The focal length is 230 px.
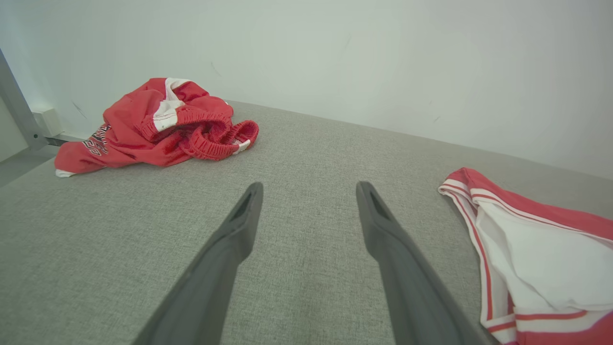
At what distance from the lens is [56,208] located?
0.649ft

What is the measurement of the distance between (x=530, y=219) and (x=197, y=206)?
33.6cm

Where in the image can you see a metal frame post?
[15, 101]

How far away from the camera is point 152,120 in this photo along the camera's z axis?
245mm

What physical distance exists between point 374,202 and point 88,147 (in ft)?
0.976

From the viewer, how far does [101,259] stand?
0.554ft

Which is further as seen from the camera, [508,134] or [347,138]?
[508,134]

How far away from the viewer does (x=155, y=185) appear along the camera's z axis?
23.0cm

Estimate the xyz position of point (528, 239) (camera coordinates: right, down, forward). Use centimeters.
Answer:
(20.4, 5.2, 20.4)

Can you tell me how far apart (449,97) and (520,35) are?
0.588ft

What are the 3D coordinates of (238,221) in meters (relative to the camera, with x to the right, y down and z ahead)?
(-0.025, 0.014, 0.084)

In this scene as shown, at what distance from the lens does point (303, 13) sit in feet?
1.643

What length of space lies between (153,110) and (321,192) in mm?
219

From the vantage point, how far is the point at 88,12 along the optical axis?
53.4 cm

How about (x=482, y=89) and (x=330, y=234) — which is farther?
(x=482, y=89)

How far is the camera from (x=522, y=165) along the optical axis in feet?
1.263

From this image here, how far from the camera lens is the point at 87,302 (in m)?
0.145

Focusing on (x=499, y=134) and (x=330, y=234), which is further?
(x=499, y=134)
